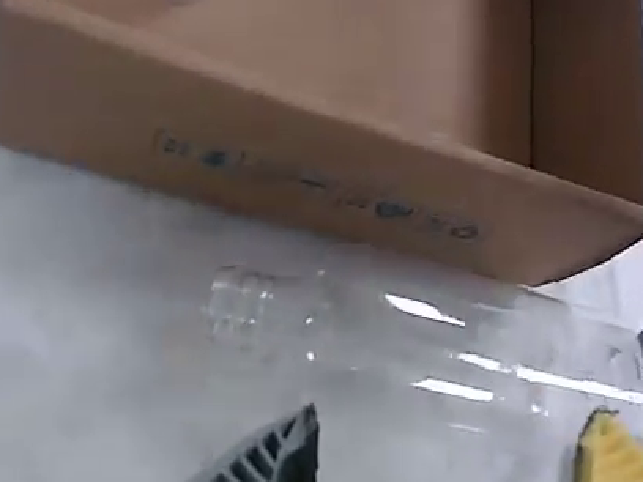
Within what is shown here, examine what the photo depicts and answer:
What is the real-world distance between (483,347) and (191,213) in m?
0.090

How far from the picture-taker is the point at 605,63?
221mm

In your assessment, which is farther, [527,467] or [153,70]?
[527,467]

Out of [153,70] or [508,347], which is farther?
[508,347]

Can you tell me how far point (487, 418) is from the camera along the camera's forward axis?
0.633 ft

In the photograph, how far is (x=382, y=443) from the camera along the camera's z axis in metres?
0.179

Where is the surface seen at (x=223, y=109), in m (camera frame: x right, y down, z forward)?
(-0.020, -0.027, 0.152)

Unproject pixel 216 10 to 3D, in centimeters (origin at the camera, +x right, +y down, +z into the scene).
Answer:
(-2.9, -6.5, 21.0)

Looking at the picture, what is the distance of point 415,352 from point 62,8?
0.385 feet

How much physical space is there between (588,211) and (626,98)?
54 mm

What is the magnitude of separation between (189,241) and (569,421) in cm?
12.0

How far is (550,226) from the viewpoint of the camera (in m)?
0.183

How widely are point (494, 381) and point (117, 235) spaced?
10.9 cm

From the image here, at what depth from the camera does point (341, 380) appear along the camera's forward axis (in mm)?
183

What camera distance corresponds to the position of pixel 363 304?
19.4cm

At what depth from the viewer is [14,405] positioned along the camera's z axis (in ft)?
0.511

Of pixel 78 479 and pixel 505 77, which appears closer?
pixel 78 479

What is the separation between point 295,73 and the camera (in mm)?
213

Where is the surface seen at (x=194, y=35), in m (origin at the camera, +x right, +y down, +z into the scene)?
(-0.035, -0.056, 0.205)

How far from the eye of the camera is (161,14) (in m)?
0.203
